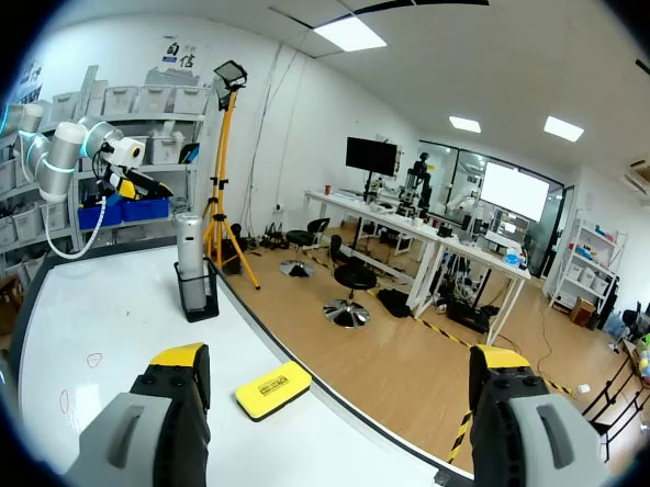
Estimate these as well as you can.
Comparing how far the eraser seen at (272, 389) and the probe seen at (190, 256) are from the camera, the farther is the probe.
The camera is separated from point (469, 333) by 1.7 m.
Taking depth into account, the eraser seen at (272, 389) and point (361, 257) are 2.3 m apart.
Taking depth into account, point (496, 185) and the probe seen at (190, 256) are 2.1 m apart.
